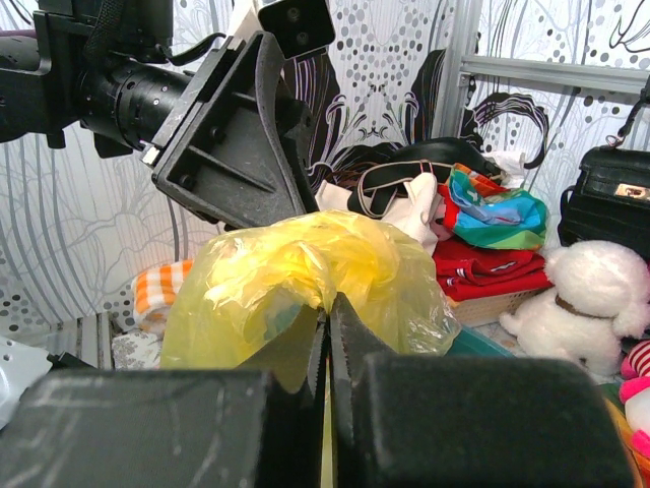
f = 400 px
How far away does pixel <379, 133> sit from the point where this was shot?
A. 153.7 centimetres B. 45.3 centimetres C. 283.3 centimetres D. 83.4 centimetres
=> D
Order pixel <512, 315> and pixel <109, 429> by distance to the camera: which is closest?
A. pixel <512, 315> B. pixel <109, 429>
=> B
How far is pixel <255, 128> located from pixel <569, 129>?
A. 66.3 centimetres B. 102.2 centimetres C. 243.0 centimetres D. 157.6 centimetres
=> A
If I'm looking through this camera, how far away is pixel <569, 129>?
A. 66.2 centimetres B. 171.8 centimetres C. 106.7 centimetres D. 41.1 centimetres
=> A
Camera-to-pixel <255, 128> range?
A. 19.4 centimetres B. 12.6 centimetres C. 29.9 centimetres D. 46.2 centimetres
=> A
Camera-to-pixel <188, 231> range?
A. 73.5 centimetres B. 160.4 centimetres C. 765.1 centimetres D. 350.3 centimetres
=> A
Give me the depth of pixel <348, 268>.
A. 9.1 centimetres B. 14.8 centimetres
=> B
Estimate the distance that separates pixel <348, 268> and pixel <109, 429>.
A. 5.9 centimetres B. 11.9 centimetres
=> B
